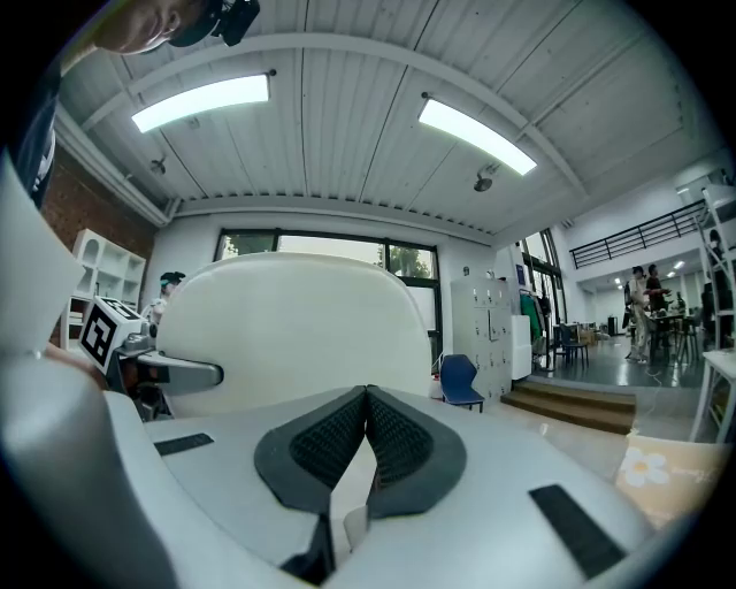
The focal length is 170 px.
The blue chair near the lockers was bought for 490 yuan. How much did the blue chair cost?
490 yuan

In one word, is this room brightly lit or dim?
Bright

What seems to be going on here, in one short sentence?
A gripper is being held close to a large, pale rounded object.

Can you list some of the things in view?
Gripper, pale rounded object, chair, lockers, shelves, ceiling lights, windows, steps, people

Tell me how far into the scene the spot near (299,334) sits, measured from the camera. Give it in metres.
0.227 meters

